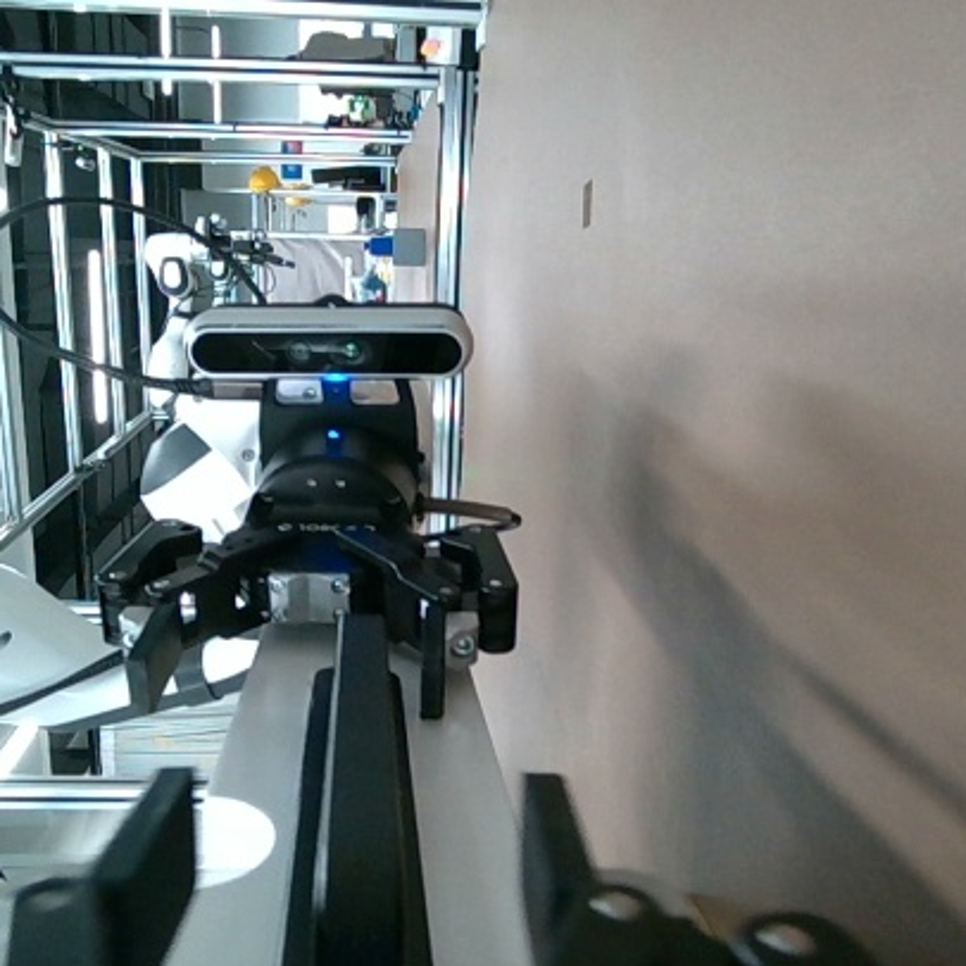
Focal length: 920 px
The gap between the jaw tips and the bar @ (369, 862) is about 0.009 m.
